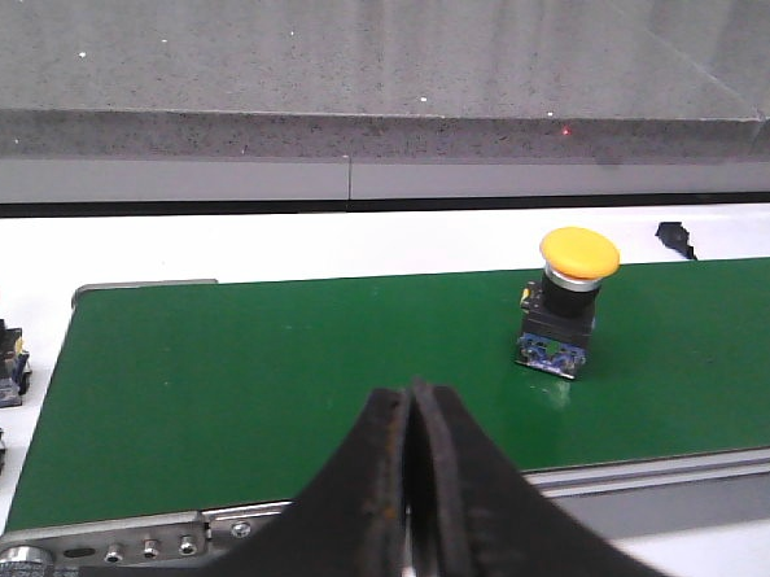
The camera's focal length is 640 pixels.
(1) Hey, is the yellow button near <577, 252> within 10cm of your fingertips right now?
Solution: No
(2) Compared with the jaws, is the green conveyor belt on the left or the right?
Solution: Hmm, left.
(3) How far in the gripper's pointing direction does the green conveyor belt lie beyond the fingertips? Give it in centimeters.
Solution: Close to 18.4cm.
